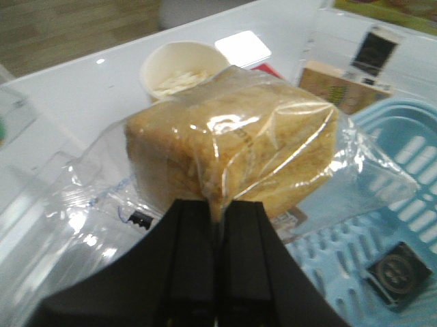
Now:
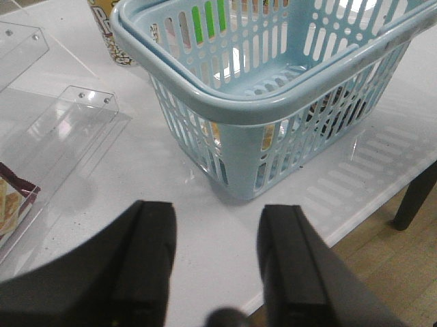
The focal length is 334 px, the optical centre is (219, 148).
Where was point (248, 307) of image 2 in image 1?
out of view
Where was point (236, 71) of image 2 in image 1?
hidden
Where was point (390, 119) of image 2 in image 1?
out of view
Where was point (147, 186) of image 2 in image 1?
out of view
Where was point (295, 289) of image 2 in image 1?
on the gripper
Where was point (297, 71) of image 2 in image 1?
hidden
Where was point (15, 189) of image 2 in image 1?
out of view
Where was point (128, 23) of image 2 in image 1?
hidden
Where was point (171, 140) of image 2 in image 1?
hidden
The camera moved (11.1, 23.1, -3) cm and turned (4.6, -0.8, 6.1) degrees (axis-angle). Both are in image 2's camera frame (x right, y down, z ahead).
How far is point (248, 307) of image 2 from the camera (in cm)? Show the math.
In image 1: out of view, so can't triangulate
Depth ≈ 31.9 cm
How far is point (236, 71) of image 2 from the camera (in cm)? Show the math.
In image 1: hidden, so can't triangulate
Depth ≈ 51.7 cm
